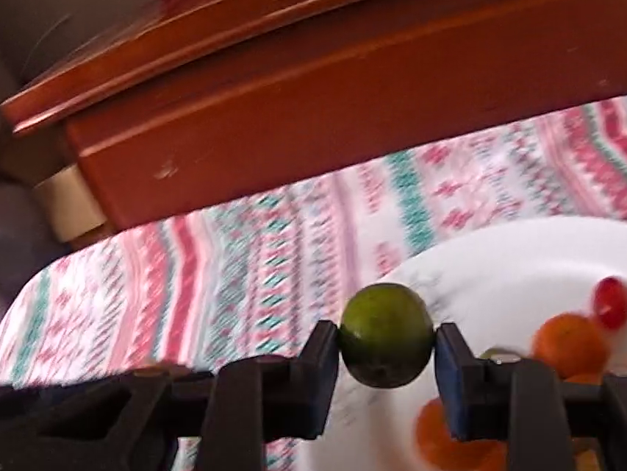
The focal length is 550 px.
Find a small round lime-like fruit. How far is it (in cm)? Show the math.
Location: (384, 333)
Edges: (387, 282), (387, 388)
Span in the image = 388 - 282 = 106 px
True span ≈ 2.8 cm
Depth = focal length · true span / span in the image = 550 · 2.8 / 106 = 14.5 cm
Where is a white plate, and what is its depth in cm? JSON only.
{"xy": [499, 280], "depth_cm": 27.9}
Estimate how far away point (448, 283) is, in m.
0.28
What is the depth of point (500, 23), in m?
0.33
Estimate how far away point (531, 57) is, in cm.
34.9
